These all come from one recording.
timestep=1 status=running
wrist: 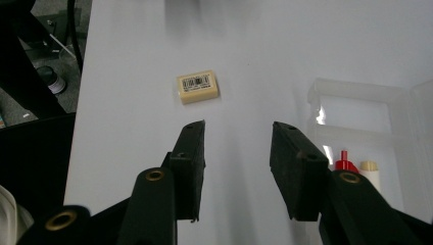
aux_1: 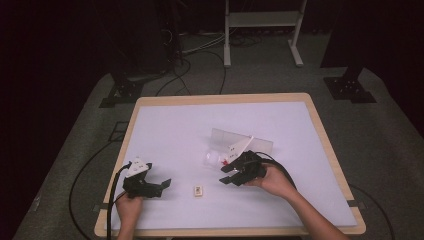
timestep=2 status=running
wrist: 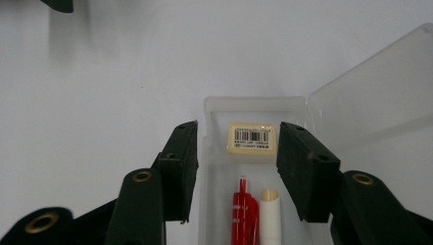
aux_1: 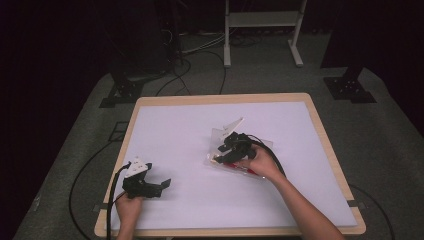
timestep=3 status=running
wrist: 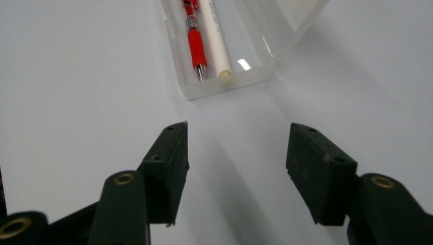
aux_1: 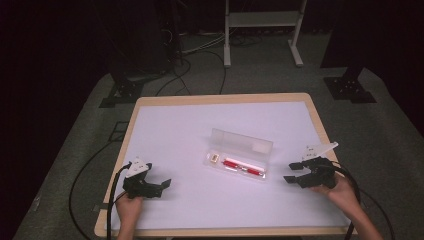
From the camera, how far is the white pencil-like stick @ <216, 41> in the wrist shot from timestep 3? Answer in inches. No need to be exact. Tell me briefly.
Estimated at 7 inches.
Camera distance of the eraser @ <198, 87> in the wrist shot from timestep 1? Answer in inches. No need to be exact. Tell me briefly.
Around 7 inches.
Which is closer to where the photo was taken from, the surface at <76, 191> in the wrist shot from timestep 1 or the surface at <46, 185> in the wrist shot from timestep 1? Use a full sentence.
The closer one is the surface at <76, 191> in the wrist shot from timestep 1.
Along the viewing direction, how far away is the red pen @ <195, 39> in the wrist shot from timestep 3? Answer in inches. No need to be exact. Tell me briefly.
Roughly 7 inches from the viewpoint.
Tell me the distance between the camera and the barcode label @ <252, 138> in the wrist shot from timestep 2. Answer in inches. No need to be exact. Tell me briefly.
About 6 inches from the camera.
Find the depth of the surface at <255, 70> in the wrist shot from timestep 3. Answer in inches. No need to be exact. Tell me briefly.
6 inches, roughly.
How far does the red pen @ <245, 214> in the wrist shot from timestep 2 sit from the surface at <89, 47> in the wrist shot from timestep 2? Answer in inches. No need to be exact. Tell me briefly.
My estimate is 8 inches.
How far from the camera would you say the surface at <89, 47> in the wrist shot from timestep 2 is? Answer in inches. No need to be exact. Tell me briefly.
About 8 inches.
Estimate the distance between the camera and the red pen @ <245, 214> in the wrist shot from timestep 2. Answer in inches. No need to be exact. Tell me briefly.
Estimated at 5 inches.
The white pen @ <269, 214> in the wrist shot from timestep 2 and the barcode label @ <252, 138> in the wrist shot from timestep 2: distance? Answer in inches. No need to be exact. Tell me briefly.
~2 inches
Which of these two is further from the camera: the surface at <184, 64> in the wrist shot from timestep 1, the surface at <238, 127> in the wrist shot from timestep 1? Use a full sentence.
The surface at <184, 64> in the wrist shot from timestep 1 is further.
